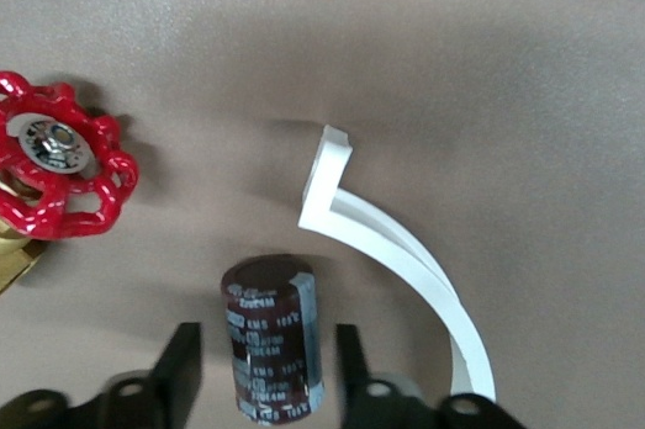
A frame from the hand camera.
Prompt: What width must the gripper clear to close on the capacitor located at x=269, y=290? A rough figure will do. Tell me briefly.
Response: Something like 26 mm.

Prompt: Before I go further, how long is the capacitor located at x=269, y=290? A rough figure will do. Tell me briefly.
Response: About 52 mm, I think.

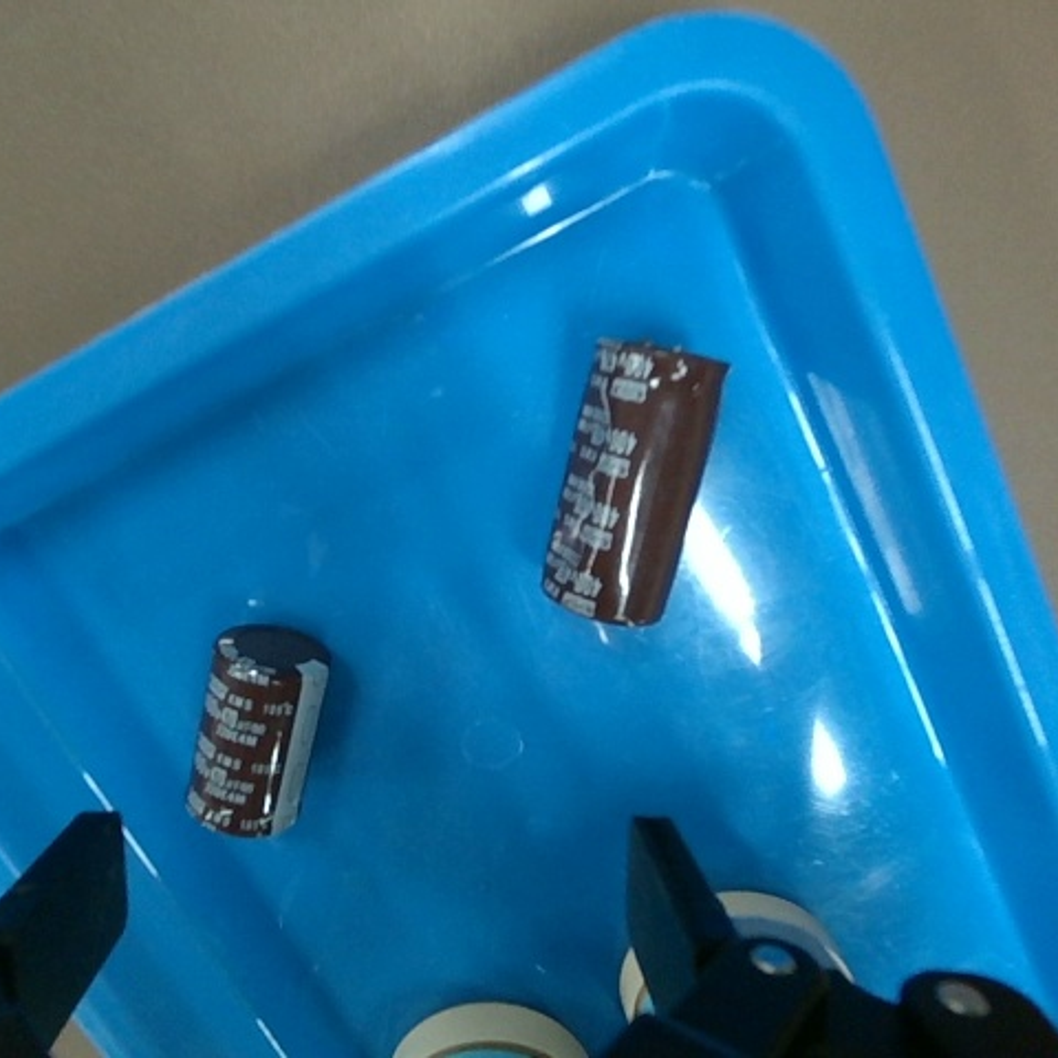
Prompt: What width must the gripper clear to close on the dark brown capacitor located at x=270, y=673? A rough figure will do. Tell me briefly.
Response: Something like 27 mm.

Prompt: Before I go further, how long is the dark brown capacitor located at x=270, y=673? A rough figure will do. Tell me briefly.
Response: About 51 mm, I think.

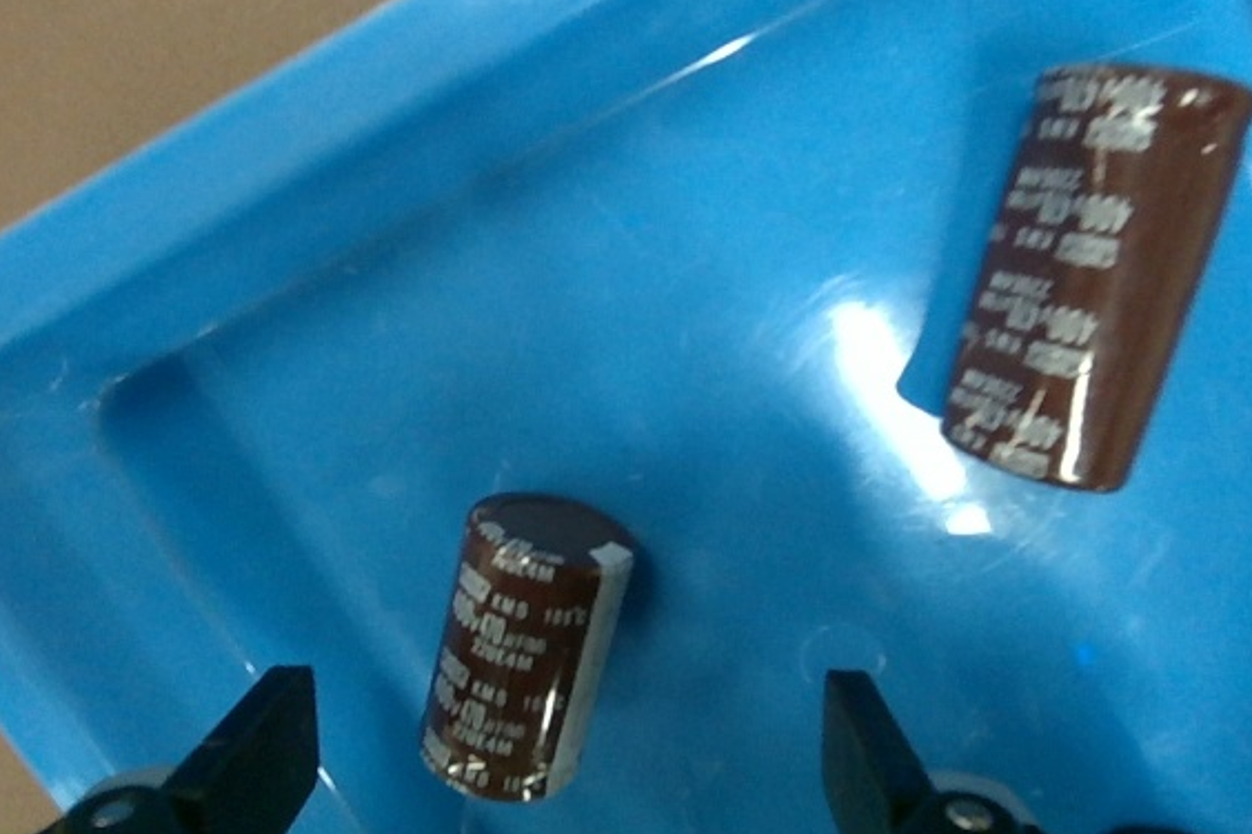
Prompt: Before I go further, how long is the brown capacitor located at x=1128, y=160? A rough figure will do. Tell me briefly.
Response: About 60 mm, I think.

